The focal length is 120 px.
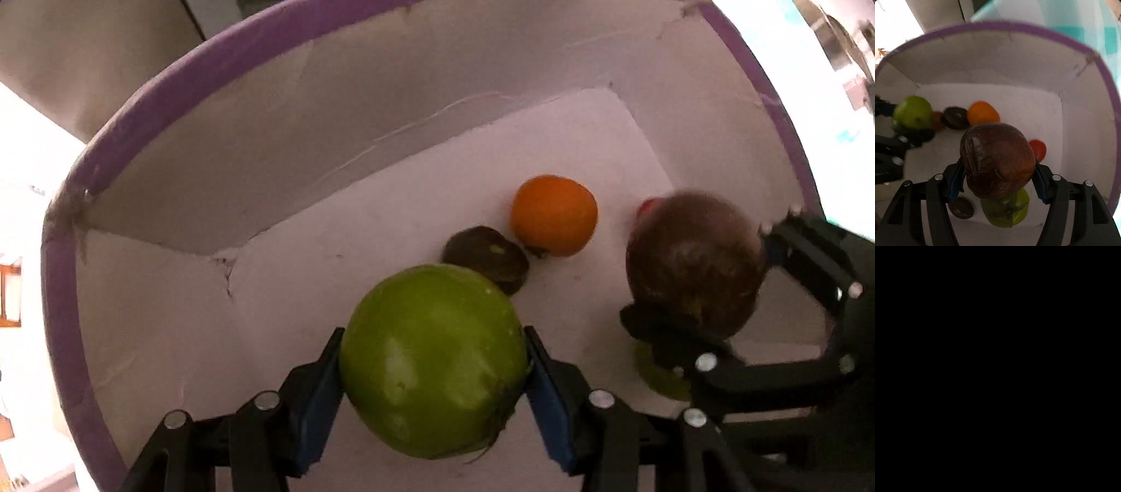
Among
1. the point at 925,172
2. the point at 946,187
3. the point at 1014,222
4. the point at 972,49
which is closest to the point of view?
the point at 946,187

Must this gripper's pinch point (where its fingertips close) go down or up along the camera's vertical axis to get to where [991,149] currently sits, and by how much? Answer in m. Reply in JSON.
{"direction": "up", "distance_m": 0.023}

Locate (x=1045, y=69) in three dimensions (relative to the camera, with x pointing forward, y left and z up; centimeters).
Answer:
(13.8, -6.4, 7.3)

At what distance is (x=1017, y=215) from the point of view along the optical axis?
97 millimetres

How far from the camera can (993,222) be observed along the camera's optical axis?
0.334 ft

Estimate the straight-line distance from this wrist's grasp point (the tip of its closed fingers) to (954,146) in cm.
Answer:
8.4

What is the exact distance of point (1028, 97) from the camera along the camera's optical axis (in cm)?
18.8

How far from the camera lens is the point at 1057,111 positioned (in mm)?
180

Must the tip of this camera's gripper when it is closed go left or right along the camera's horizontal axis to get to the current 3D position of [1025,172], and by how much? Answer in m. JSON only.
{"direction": "right", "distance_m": 0.019}

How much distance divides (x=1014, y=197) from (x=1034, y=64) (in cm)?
16.3

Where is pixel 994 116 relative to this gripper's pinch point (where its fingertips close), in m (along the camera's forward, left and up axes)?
(0.024, 0.006, 0.048)

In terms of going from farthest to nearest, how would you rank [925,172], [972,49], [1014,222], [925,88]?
1. [925,88]
2. [925,172]
3. [972,49]
4. [1014,222]

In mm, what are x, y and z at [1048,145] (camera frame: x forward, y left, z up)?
(169, -79, -35)

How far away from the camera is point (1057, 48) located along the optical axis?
9.8 centimetres

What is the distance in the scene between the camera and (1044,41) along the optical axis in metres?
0.095

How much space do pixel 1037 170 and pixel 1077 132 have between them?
9.8 centimetres

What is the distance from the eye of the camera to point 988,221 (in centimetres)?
14.3

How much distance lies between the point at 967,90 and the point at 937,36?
0.111 m

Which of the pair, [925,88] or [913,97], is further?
[925,88]

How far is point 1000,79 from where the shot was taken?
180 mm

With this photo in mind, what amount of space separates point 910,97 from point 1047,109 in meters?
0.201

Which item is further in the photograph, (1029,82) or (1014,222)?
(1029,82)

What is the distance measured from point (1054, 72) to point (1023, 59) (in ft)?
0.154

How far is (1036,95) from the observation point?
0.188 m

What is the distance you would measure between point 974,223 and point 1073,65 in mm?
277

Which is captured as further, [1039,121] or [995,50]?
[1039,121]

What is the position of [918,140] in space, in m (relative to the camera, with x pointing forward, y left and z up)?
(0.102, 0.085, -0.018)
